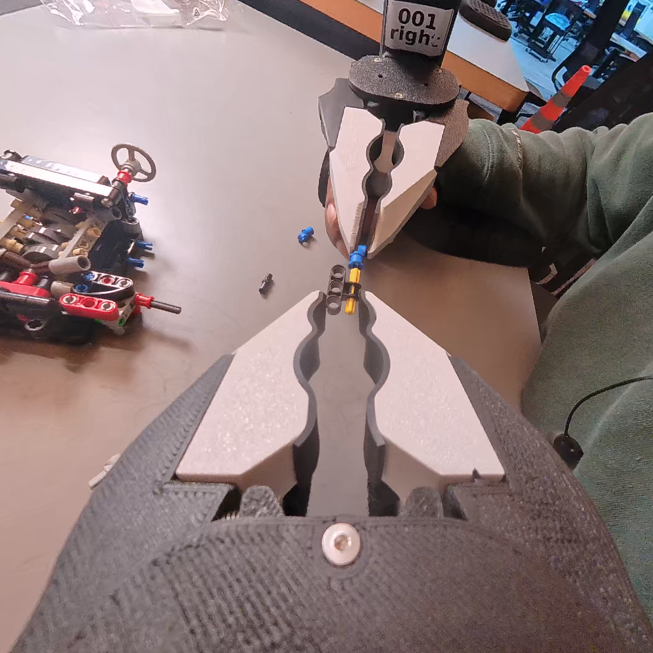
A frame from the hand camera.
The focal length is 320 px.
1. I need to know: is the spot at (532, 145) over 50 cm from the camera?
No.
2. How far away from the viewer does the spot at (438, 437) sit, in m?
0.070
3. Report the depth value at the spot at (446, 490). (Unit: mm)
62
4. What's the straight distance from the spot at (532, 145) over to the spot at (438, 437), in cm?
32.9
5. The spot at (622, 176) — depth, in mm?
266
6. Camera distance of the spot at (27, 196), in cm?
17.8
